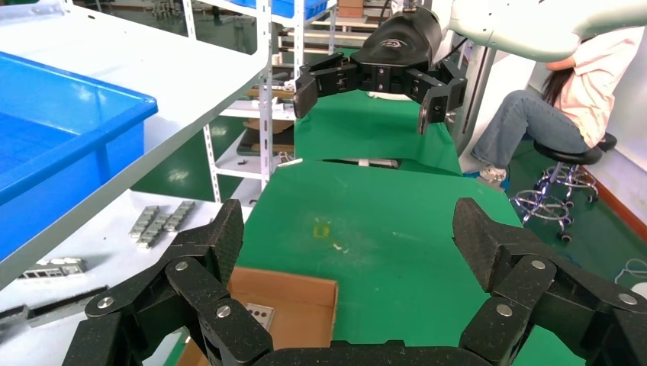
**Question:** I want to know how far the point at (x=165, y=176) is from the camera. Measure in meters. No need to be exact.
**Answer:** ~2.20 m.

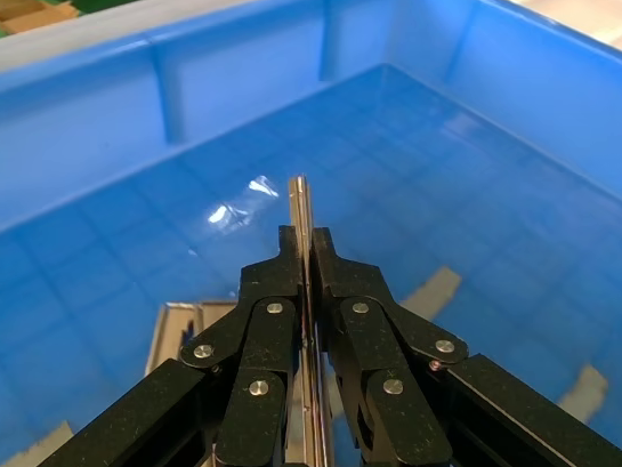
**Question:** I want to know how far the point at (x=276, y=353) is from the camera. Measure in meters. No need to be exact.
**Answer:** ~0.10 m.

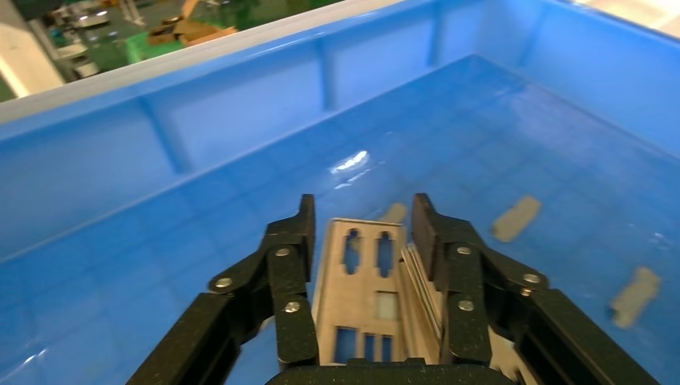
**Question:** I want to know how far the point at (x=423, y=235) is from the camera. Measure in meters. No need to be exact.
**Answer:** ~0.14 m.

